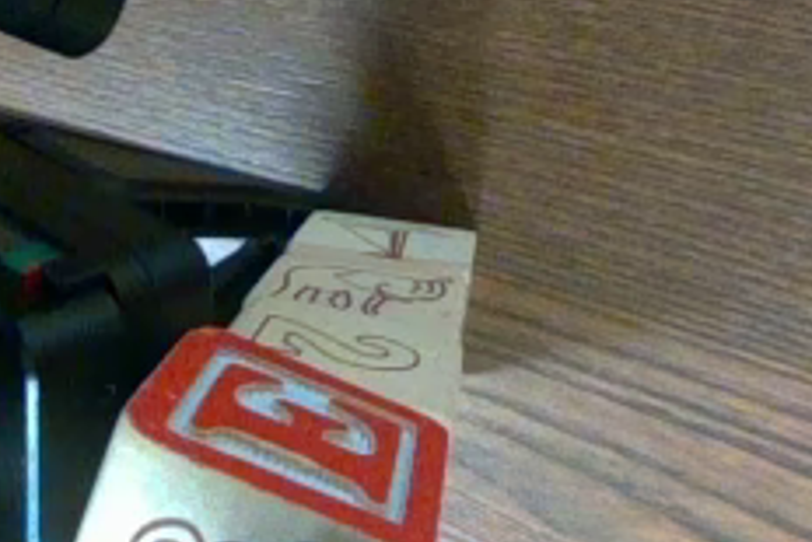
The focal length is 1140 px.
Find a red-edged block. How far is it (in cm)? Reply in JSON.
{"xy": [246, 410], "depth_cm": 12.3}
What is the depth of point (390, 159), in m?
0.218
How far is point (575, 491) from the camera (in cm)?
20.5
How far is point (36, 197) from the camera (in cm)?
14.4
